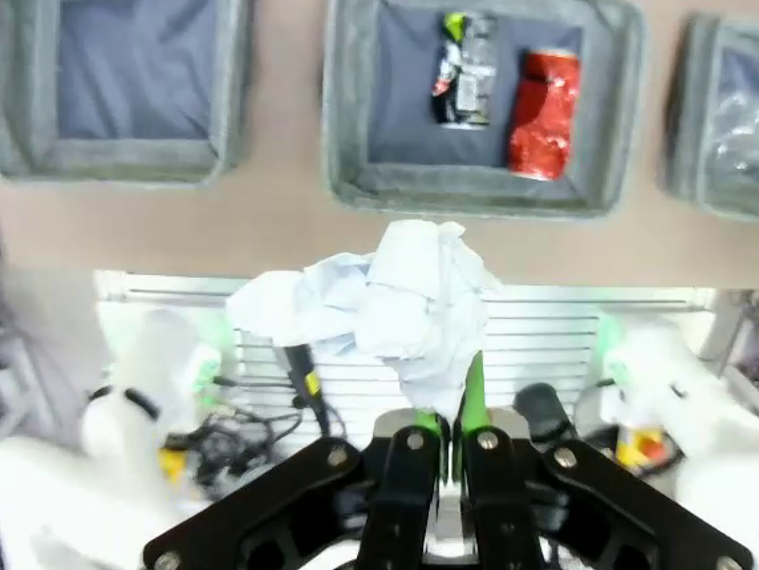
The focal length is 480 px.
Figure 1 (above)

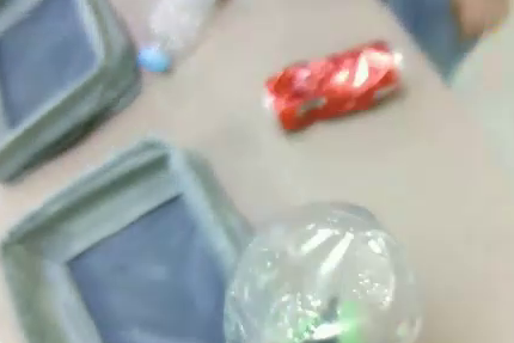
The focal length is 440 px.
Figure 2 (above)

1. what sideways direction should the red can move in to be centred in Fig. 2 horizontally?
left
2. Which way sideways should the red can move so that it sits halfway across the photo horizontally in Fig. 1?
left
